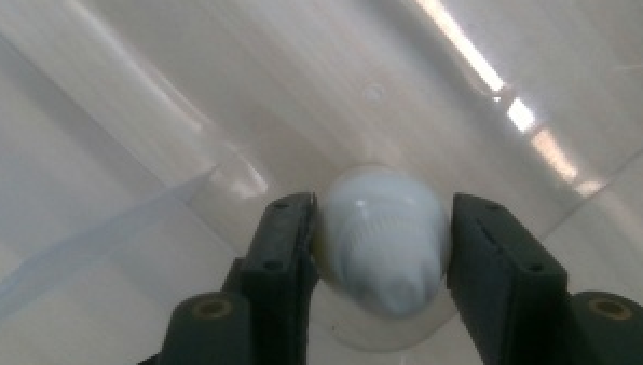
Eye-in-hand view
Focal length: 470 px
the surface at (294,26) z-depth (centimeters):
14.3
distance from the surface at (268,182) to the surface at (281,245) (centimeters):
7.2
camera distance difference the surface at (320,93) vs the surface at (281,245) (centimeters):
6.4
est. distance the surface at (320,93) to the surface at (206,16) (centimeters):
4.1
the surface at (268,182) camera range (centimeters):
15.4
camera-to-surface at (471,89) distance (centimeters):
14.4
